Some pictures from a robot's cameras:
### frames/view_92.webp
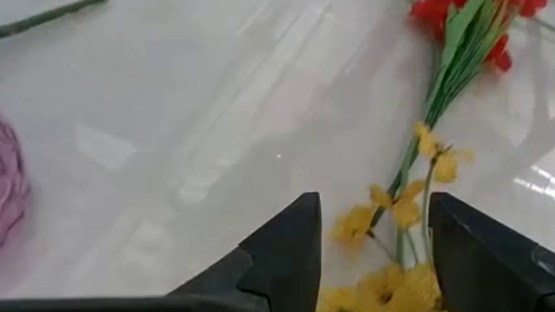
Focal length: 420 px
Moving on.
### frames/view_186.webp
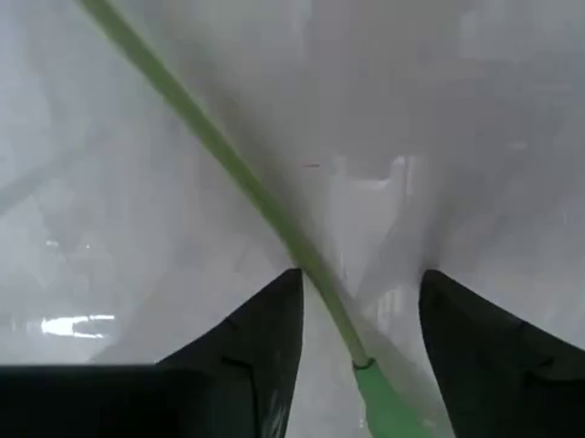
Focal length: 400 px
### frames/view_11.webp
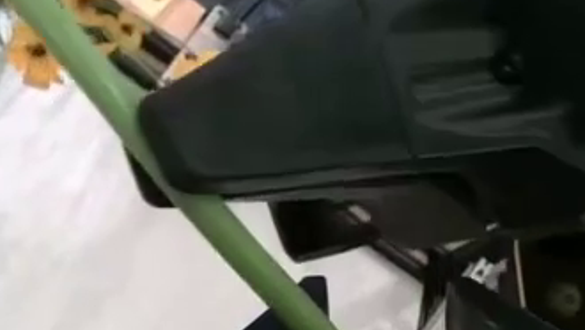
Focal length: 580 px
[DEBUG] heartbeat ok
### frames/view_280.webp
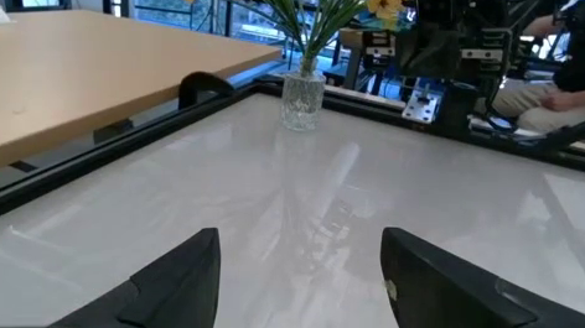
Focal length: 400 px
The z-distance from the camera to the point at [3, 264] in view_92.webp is 18.4 cm.
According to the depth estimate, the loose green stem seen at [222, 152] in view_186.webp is 9.4 cm from the camera.
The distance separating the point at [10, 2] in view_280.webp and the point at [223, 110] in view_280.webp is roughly 344.0 cm.
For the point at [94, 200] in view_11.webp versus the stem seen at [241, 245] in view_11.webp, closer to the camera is the stem seen at [241, 245] in view_11.webp.
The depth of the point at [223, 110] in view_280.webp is 69.7 cm.
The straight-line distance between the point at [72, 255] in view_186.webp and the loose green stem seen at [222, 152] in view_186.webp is 6.0 cm.
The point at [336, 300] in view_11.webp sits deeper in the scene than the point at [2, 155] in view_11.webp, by 15.3 cm.
